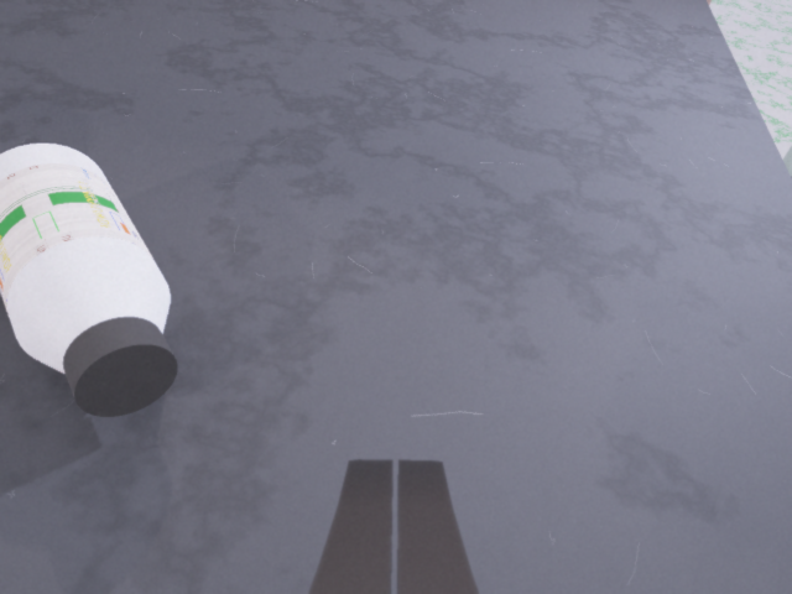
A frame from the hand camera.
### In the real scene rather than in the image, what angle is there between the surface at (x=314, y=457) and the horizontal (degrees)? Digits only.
0

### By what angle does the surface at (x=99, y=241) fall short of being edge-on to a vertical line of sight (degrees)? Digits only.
73

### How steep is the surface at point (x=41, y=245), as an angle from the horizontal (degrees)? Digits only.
22

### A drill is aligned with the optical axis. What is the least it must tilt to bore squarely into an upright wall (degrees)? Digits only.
42

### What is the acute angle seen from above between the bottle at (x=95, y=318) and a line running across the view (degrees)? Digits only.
56

